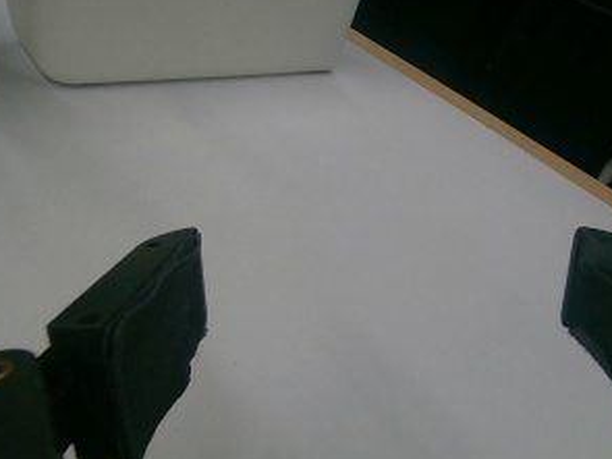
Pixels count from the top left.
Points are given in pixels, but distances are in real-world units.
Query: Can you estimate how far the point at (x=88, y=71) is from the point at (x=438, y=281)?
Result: ~10.8 inches
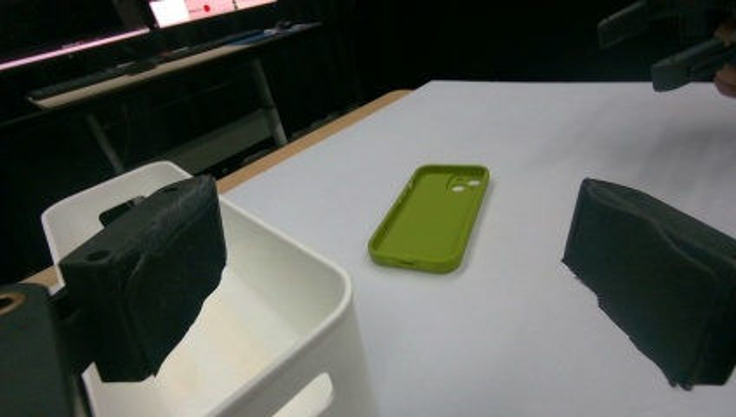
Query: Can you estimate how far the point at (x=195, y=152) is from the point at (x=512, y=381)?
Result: ~73.6 inches
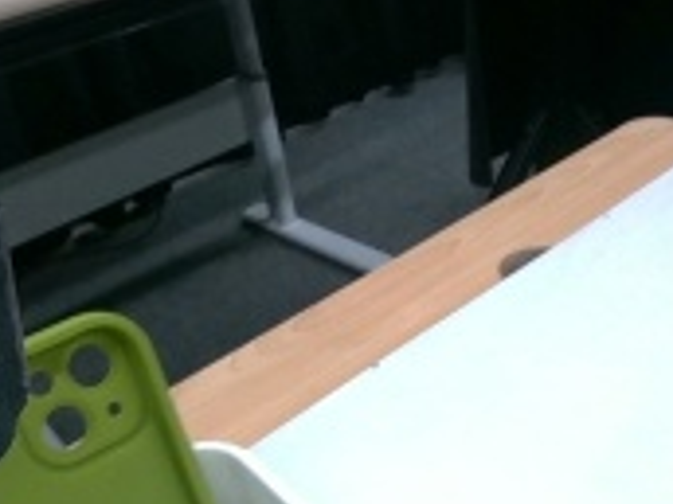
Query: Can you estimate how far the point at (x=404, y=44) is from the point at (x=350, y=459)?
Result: ~97.5 inches
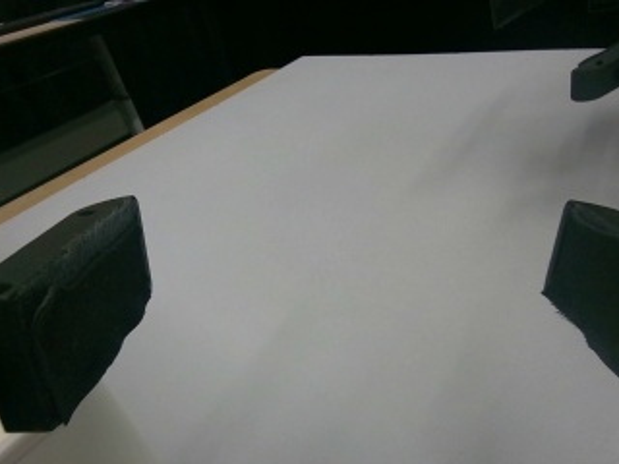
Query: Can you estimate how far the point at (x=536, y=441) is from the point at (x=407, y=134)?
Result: ~11.3 inches
